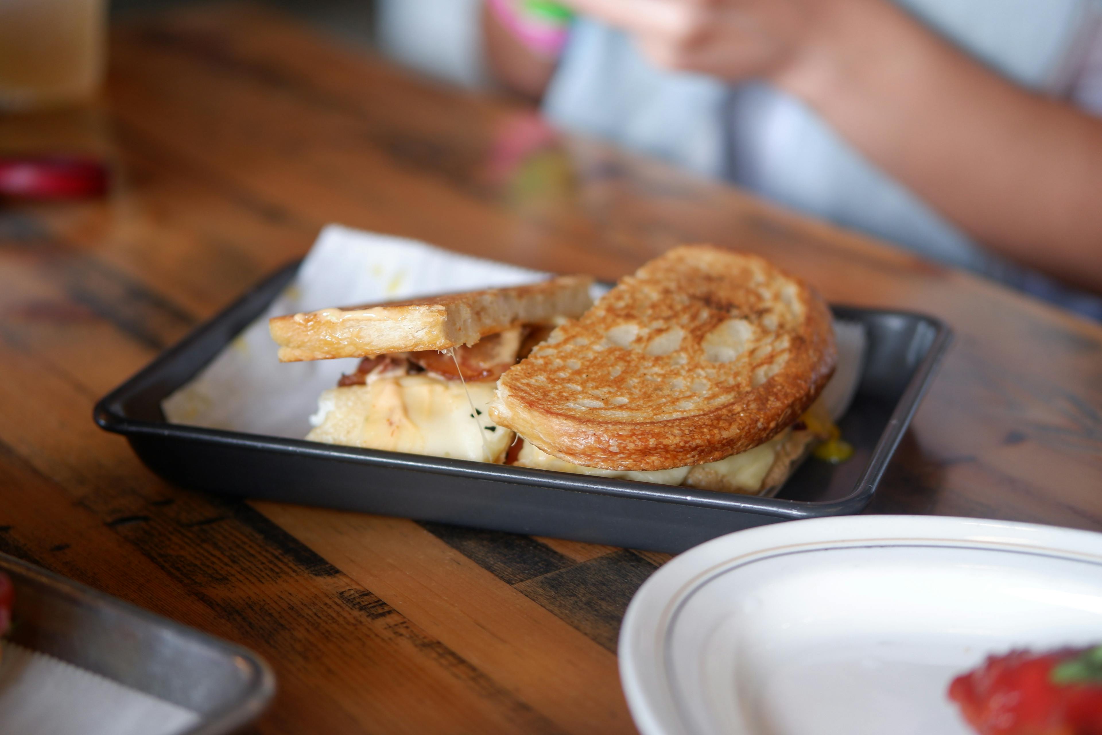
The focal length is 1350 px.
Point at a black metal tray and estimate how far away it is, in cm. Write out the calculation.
Position in the image: (518, 488)
Edge pixels: (95, 415), (888, 455)
Size in the image = √((888 - 95)² + (455 - 415)²) = 794 px
Real size ≈ 24.4 cm
Depth = focal length × real size / size in the image = 1350 × 24.4 / 794 = 41.5 cm
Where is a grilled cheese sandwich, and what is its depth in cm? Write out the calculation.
Position in the image: (590, 374)
Edge pixels: (281, 356), (832, 369)
Size in the image = √((832 - 281)² + (369 - 356)²) = 551 px
Real size ≈ 17.6 cm
Depth = focal length × real size / size in the image = 1350 × 17.6 / 551 = 43.1 cm
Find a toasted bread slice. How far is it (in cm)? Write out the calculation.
Position in the image: (675, 365)
Edge pixels: (496, 421), (830, 315)
Size in the image = √((830 - 496)² + (421 - 315)²) = 350 px
Real size ≈ 11.2 cm
Depth = focal length × real size / size in the image = 1350 × 11.2 / 350 = 43.2 cm
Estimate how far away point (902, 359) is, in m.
0.497
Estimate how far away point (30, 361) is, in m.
0.528
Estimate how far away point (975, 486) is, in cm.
45.9
